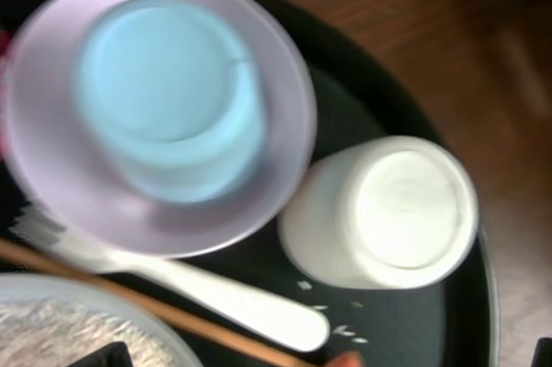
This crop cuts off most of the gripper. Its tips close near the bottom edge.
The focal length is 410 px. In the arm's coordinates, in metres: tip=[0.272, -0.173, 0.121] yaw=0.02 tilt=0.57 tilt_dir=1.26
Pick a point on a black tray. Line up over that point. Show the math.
Black tray: pixel (428, 328)
Spot straight below the gripper: (285, 300)
Offset right in the picture ≈ 0.084 m
Offset up in the picture ≈ -0.018 m
Picture right, in the arm's axes = (cos(yaw), sin(yaw)) = (cos(0.02), sin(0.02)) = (1.000, 0.020)
Picture up, in the arm's axes = (-sin(yaw), cos(yaw)) = (-0.020, 1.000)
Move = offset right × picture right + offset up × picture up = 0.084 × (1.000, 0.020) + (-0.018) × (-0.020, 1.000) = (0.084, -0.016) m
Target = tip + move = (0.272, -0.173) + (0.084, -0.016) = (0.356, -0.189) m
Length of the move = √(0.084² + (-0.016)²) = 0.086 m
Lined up to begin with (within 0.02 m)? 0.086 ≥ 0.02, so no
